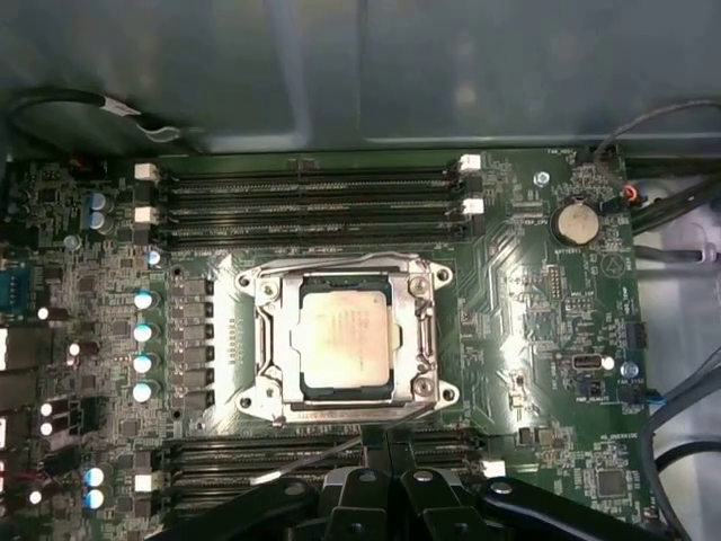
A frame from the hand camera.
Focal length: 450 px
What is the distance between the camera and the socket at 295,389? Measure in mm. Roughly is fine. Leave out the unit.
201
Checking: how far is the board at 530,282 from the socket at 295,389? Measure in mm. Roughly is fine. Leave out the unit.
122
Distance of the cover at 423,327 from the lens? Measure in mm. Roughly is fine. Leave out the unit.
206
From this vantage point, how far off is the chip at 343,337? Measure in mm. Roughly is fine. Leave out the unit.
202
How far is the chip at 343,337 from the cover at 423,327? Measure in mm. Roughly is fine. Leave out the unit.
37
